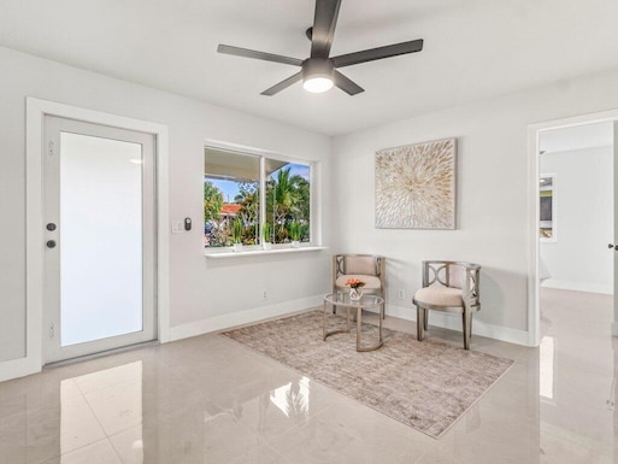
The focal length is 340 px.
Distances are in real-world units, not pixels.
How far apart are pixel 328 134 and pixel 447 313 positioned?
2.91 m

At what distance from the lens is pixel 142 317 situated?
332 centimetres

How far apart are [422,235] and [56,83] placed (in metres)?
4.02

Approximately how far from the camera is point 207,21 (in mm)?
2229

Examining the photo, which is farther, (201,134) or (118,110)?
(201,134)

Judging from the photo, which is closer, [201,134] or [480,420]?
[480,420]

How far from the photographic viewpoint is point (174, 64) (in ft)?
9.19

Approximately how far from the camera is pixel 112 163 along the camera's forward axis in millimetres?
3120

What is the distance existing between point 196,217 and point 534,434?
3254 millimetres

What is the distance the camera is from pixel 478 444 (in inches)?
75.8

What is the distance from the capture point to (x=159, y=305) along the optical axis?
11.1 feet

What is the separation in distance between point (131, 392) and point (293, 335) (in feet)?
5.50

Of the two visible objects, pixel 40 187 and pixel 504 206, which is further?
pixel 504 206

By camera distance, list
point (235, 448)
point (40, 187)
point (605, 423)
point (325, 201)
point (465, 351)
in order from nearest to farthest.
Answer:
point (235, 448) < point (605, 423) < point (40, 187) < point (465, 351) < point (325, 201)

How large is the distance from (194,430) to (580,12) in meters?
3.47

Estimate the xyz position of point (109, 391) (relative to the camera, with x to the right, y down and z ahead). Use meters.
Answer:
(-1.44, 1.14, 2.39)

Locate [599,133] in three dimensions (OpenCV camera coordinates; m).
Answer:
(4.32, -1.48, 5.40)

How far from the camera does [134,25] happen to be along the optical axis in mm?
2258

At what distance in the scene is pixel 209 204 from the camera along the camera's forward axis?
3924mm

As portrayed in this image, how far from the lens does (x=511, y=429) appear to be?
2072 mm

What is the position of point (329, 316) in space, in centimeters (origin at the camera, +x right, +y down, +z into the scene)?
(25, 109, 446)

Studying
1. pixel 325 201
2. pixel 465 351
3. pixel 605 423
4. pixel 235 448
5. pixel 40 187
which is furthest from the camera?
pixel 325 201

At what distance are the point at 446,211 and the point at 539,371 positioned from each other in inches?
70.5
